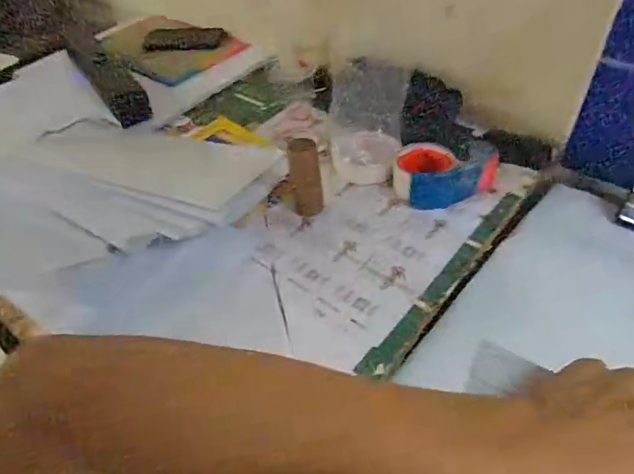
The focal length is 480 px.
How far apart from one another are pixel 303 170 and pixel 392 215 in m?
0.139

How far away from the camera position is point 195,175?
757 millimetres

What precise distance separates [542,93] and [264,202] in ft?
1.438

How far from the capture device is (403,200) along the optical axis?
68.3 centimetres

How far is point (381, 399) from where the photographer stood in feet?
0.779

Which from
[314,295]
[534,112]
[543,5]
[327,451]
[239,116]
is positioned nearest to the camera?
[327,451]

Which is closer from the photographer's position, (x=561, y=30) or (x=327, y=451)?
(x=327, y=451)

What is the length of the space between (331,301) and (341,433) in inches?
13.52

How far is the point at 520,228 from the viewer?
69.8cm

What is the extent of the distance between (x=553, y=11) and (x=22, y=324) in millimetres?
782

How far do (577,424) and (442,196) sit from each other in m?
0.439

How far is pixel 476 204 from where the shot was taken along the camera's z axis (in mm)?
674

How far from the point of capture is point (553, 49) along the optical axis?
68.0 centimetres

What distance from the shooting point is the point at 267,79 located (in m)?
0.969

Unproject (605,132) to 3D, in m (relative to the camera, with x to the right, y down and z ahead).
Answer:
(0.407, -0.147, 0.690)

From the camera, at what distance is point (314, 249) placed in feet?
2.074

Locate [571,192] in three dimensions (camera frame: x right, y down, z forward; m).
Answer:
(0.373, -0.065, 0.715)

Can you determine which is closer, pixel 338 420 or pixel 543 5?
pixel 338 420

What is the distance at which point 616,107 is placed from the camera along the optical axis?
0.670 m

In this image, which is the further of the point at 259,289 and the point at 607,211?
the point at 607,211

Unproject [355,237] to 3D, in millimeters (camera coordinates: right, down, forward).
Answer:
(51, 1, 646)

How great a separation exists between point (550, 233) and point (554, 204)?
0.142ft

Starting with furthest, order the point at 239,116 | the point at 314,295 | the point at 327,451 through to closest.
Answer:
the point at 239,116, the point at 314,295, the point at 327,451
